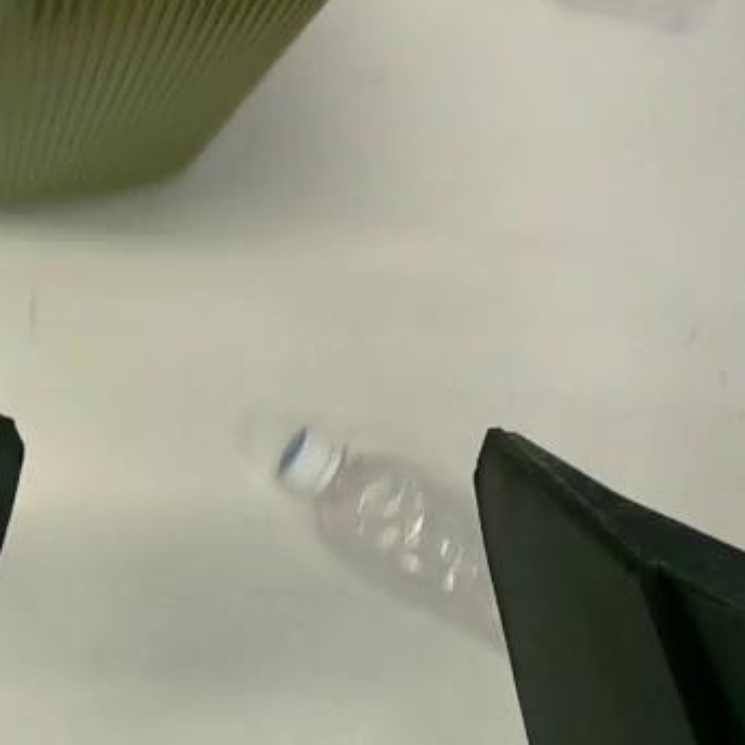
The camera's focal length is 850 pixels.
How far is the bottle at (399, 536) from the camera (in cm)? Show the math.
True size ≈ 6.8 cm
Edges: (375, 583), (430, 478)
Size in the image = sqrt((430 - 375)^2 + (583 - 478)^2) = 119 px
Depth = focal length * true size / size in the image = 850 * 6.8 / 119 = 48.6 cm
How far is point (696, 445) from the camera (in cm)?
56.1
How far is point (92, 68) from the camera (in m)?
0.29
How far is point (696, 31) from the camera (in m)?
0.64
